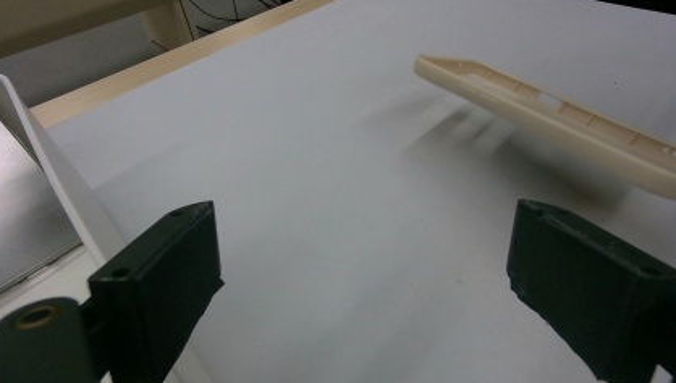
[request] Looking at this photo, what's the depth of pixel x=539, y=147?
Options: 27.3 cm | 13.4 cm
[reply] 27.3 cm
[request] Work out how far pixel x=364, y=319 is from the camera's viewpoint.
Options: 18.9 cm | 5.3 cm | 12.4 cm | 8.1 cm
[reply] 18.9 cm
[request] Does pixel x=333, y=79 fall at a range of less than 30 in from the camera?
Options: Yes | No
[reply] Yes
